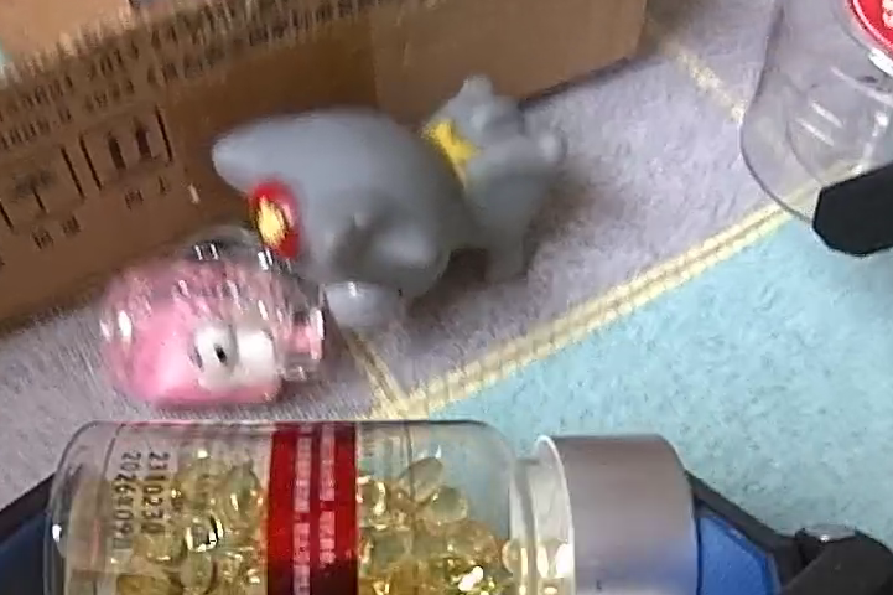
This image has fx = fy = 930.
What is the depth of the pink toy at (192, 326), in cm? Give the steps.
True size ≈ 5.1 cm
Edges: (102, 330), (323, 322)
Size in the image = √((323 - 102)² + (330 - 322)²) = 221 px
Distance = focal length · true size / size in the image = 930 · 5.1 / 221 = 21.5 cm
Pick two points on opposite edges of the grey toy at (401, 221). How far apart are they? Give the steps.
True size ≈ 4.3 cm
Edges: (379, 113), (416, 295)
Size in the image = √((416 - 379)² + (295 - 113)²) = 186 px
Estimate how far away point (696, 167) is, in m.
0.267
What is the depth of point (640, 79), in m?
0.292
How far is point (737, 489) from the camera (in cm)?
20.2
